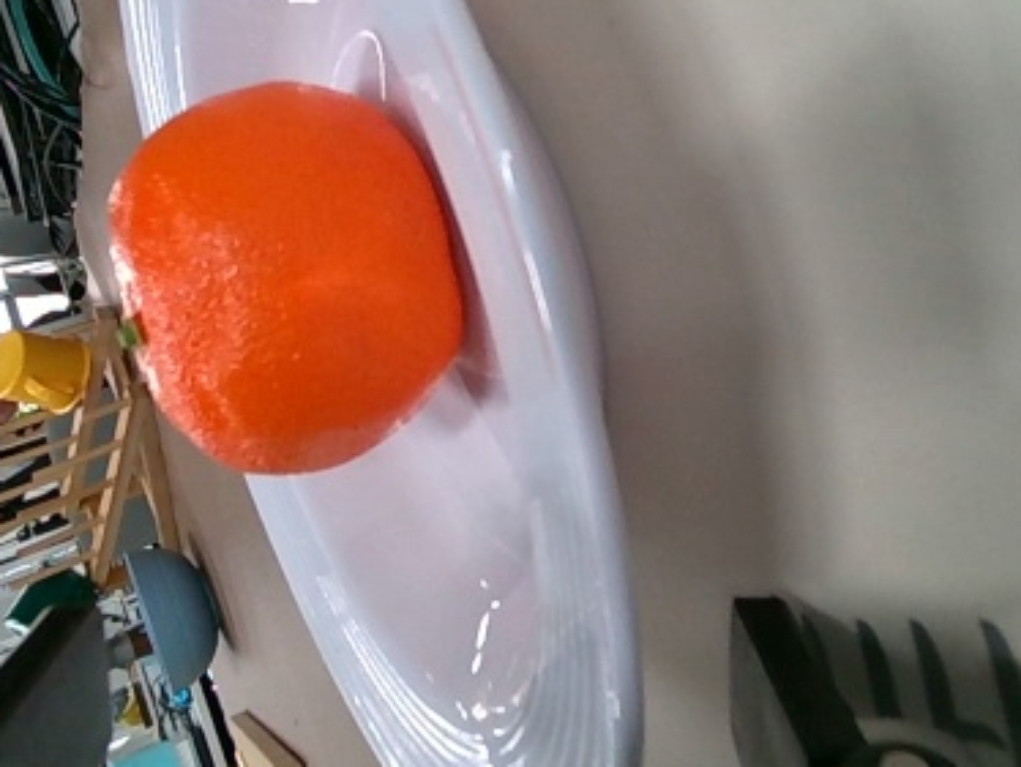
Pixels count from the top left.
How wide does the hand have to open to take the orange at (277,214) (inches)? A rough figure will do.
about 2in
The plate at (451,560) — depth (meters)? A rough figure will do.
about 0.22m
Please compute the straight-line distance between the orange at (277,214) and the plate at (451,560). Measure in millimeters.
about 90mm
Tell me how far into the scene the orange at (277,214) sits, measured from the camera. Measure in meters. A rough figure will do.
about 0.18m
